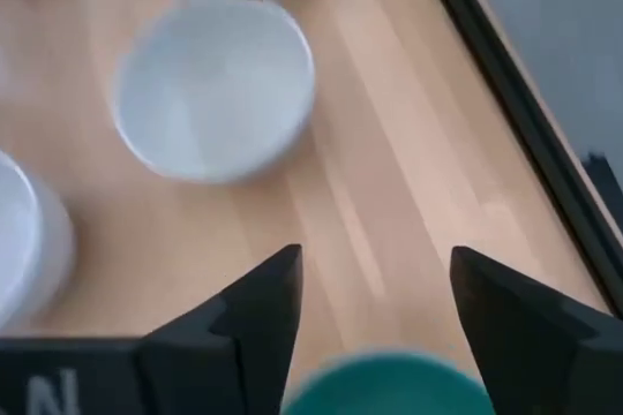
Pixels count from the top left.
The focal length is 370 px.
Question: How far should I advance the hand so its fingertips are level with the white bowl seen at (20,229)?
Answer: 18.5 centimetres ahead.

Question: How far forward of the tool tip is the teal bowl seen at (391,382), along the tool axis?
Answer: 8.6 centimetres.

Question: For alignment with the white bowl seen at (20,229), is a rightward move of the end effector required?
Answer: No.

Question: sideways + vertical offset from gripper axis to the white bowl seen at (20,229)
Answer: The gripper should go 27.5 centimetres left and 7.2 centimetres down.

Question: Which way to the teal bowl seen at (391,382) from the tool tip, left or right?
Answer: Right, I think.

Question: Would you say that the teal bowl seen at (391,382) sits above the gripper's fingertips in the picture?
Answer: No.

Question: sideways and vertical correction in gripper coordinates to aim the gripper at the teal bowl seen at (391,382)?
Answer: The in-plane displacement from the gripper axis to the teal bowl seen at (391,382) amounts to 2.5 centimetres right and 13.2 centimetres down.

